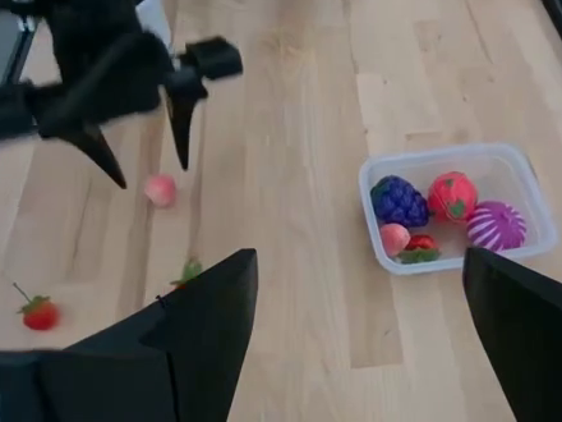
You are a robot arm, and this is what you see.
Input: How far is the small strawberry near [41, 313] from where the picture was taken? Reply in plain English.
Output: From the lens, the small strawberry near [41, 313] is about 36.4 centimetres away.
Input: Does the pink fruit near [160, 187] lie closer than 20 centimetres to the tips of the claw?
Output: No
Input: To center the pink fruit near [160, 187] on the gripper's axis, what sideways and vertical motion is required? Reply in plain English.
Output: In the end effector's frame, pointing the fingers straight at the pink fruit near [160, 187] calls for a shift of 17.2 centimetres left and 8.5 centimetres down.
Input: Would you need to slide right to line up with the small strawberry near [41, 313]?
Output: No
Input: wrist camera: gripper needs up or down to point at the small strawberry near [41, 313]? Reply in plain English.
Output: Aiming the end effector at the small strawberry near [41, 313] requires, in the camera image, a move down.
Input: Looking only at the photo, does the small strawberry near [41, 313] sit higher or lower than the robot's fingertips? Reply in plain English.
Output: The small strawberry near [41, 313] is lower in the photo.
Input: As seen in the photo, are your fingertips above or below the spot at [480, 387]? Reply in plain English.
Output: The fingertips appear above the spot at [480, 387] in the photo.
